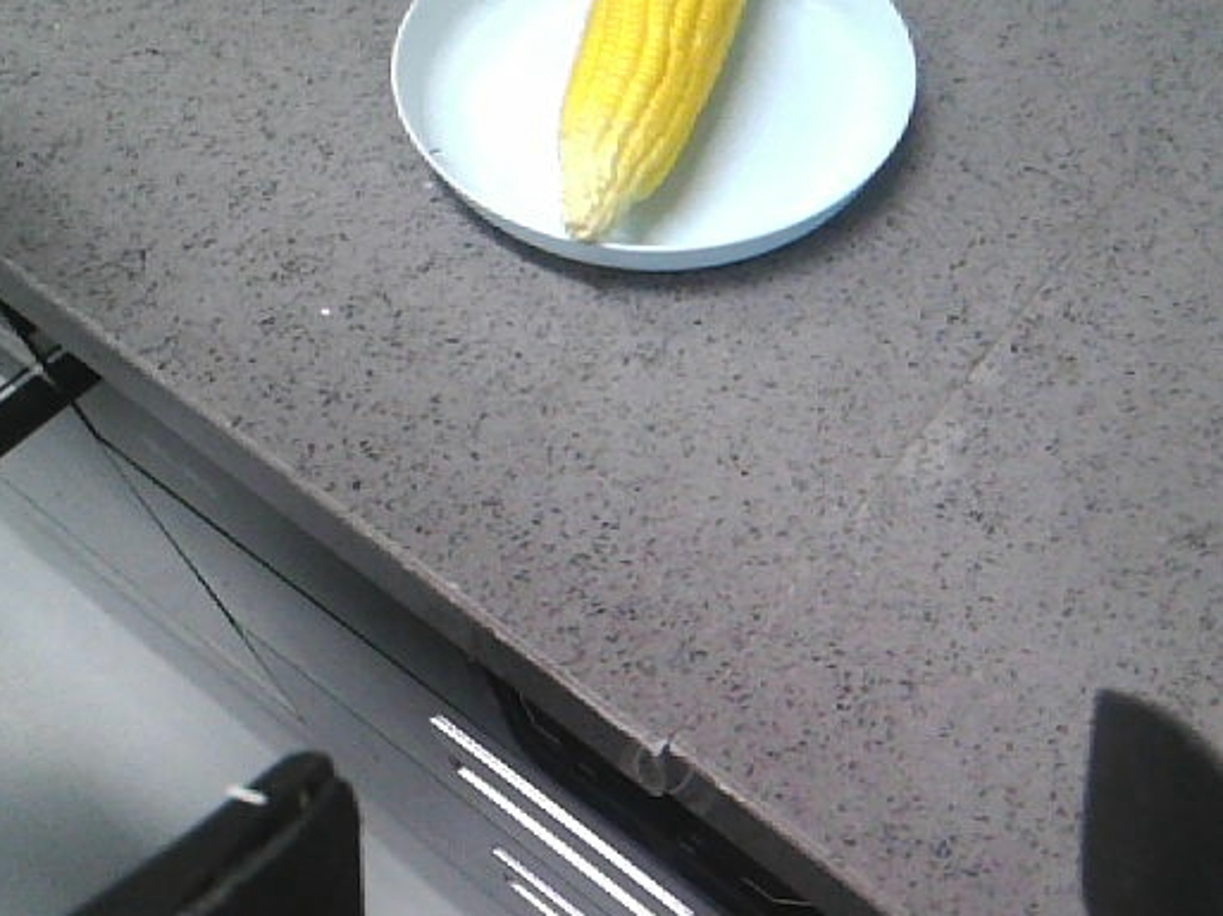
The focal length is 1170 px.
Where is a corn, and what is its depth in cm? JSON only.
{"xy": [647, 70], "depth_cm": 37.7}
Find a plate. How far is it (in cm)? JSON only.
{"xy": [823, 106], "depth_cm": 43.2}
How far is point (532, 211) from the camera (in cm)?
39.7
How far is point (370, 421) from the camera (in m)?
0.358
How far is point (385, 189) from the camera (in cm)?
40.8
